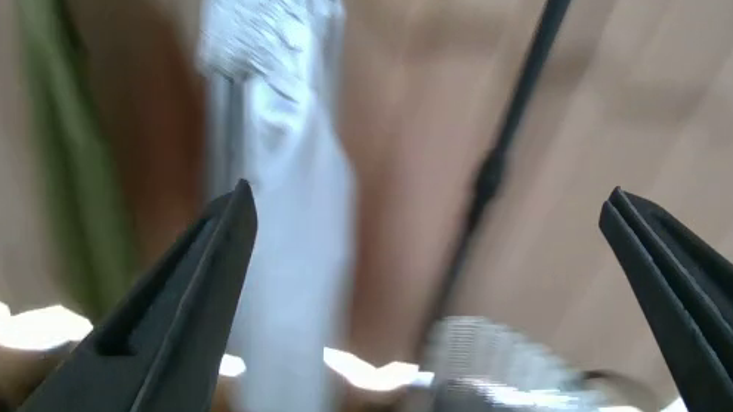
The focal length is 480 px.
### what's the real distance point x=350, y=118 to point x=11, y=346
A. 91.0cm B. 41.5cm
A

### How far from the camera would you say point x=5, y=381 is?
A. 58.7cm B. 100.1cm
B

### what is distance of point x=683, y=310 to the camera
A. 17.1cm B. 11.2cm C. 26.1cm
B

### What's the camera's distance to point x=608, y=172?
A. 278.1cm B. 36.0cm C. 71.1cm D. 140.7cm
C

